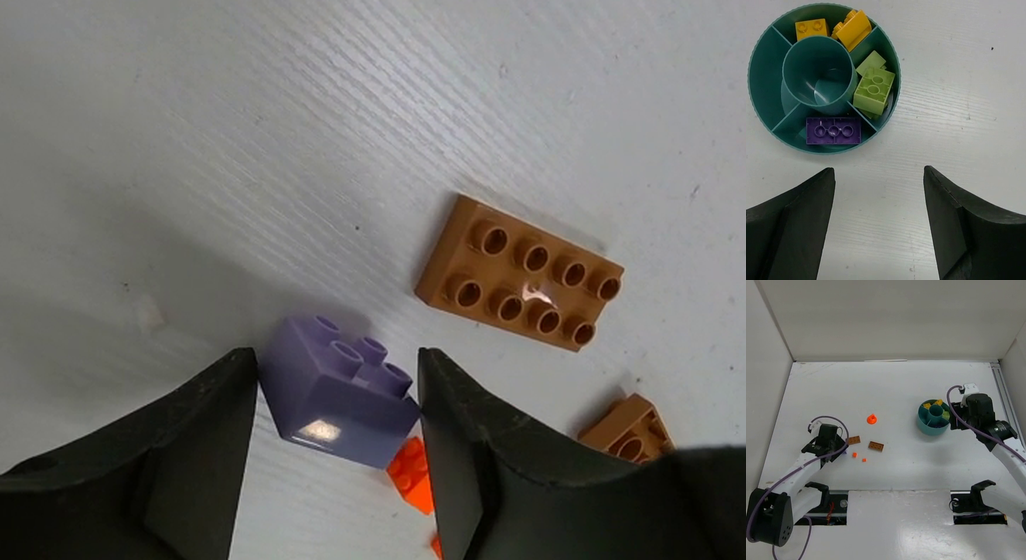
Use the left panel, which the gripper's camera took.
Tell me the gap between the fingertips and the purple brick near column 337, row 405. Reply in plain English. The Euclidean distance from the gripper fingertips to the purple brick near column 337, row 405 is 1.0 inches.
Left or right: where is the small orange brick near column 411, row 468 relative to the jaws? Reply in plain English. Aligning the TCP with the small orange brick near column 411, row 468 requires a shift to the right.
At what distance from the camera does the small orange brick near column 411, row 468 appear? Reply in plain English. The small orange brick near column 411, row 468 lies at roughly 6.9 inches from the camera.
